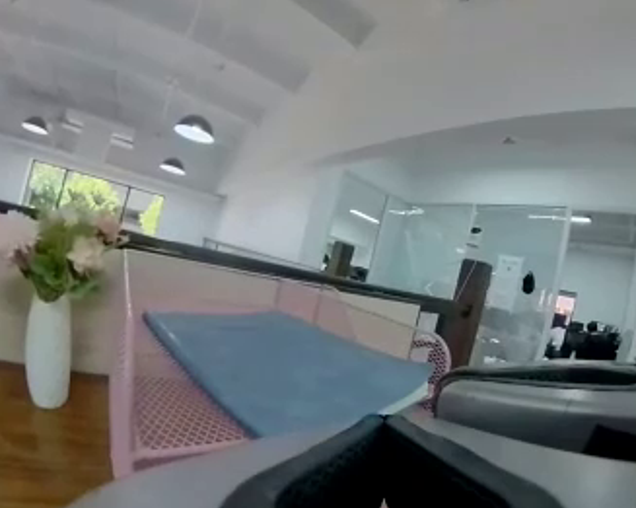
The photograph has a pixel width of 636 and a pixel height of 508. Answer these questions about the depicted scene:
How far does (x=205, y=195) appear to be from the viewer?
603.7cm

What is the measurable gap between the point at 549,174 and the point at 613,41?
207.9 cm

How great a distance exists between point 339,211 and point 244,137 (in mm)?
2959

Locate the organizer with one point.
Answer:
(158,411)

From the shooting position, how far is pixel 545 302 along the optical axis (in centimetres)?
258.4

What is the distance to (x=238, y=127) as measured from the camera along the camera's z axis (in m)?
5.42

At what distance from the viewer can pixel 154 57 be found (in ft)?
12.20

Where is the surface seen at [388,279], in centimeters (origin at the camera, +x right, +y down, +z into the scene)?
(106.0, 38.7, 437.9)

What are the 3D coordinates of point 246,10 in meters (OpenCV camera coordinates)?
(-0.945, -2.778, 2.917)

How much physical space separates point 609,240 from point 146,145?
756.6 centimetres

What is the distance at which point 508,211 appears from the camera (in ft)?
10.14

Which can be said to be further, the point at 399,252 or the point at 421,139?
the point at 399,252

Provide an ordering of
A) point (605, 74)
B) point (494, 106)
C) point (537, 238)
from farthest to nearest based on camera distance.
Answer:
point (537, 238)
point (494, 106)
point (605, 74)

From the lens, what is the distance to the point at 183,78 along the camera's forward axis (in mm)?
4159

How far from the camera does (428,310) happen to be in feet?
4.02

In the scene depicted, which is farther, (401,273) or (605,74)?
(401,273)

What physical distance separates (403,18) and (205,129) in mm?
2585

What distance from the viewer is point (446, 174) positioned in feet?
12.57

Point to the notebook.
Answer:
(275, 370)
